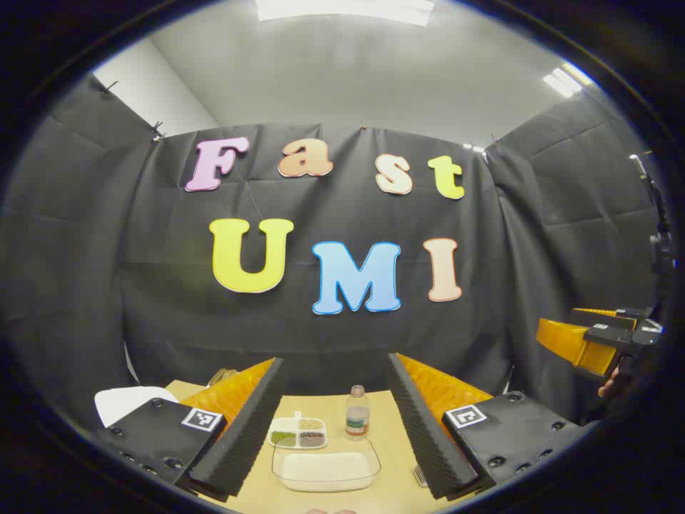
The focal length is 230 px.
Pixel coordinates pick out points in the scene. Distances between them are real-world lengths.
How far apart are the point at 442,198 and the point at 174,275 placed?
1271 mm

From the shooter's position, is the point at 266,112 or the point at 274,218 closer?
the point at 274,218

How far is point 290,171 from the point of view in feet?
3.060

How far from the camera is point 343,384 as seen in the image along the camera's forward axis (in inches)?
32.65

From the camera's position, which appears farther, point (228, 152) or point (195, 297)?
point (228, 152)

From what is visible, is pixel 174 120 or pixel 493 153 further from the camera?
pixel 174 120

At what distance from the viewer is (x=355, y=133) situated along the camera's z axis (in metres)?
0.980

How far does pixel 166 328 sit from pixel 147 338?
0.145 m

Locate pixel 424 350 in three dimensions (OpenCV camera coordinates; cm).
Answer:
(36.4, 46.1, 86.9)

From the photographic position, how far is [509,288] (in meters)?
0.821

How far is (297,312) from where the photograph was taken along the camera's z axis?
849 millimetres

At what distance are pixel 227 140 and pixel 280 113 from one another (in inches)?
63.40

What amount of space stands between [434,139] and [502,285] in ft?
3.022

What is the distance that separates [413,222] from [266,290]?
2.283 ft

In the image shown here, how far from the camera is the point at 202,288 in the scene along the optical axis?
78.6 cm

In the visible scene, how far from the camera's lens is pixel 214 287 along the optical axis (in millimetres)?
799

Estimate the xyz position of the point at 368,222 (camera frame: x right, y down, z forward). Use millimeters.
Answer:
(109, -164, 934)

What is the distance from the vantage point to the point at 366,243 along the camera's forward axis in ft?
3.020

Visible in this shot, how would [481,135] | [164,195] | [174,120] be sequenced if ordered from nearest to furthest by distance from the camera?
[164,195] → [174,120] → [481,135]

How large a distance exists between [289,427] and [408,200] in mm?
1102

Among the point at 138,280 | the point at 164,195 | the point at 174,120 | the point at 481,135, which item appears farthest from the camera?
the point at 481,135

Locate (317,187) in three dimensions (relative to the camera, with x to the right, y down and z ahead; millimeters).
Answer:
(-104, -340, 933)

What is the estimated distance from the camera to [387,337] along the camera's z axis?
871mm
